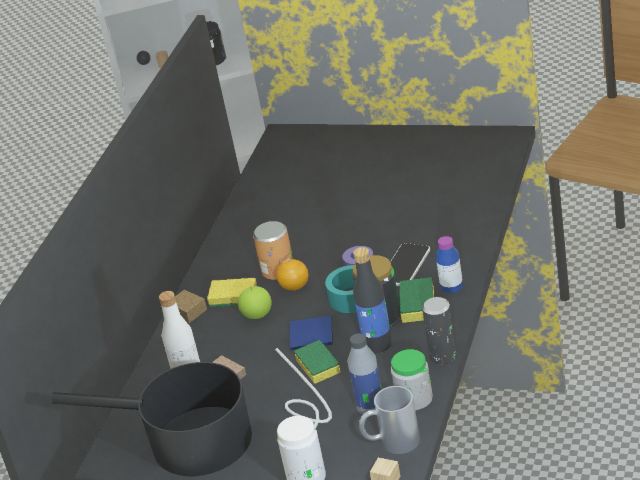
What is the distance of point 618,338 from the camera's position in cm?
444.7

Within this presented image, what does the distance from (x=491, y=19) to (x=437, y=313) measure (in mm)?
901

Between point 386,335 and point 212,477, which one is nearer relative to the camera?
point 212,477

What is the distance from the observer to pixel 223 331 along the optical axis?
336.6 cm

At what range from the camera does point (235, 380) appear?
10.083 feet

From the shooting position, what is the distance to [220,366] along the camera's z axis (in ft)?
10.141

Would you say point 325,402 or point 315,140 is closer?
point 325,402

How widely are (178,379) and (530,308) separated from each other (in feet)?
4.362

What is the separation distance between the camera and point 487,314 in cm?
421.3

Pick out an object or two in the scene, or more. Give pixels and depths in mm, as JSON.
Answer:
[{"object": "cube", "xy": [385, 470], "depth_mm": 2888}, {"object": "tile", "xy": [310, 332], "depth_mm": 3302}]

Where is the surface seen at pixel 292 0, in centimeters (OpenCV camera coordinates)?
(-6.5, -56.8, 380.3)

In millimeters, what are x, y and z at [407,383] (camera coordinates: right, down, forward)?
(165, 270, 3021)

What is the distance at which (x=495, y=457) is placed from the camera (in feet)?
13.584

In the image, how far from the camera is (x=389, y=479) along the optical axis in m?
2.881

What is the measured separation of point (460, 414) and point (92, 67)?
262.3cm

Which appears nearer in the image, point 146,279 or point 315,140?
point 146,279

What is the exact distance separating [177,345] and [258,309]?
10.36 inches

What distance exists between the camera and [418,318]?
3282 mm
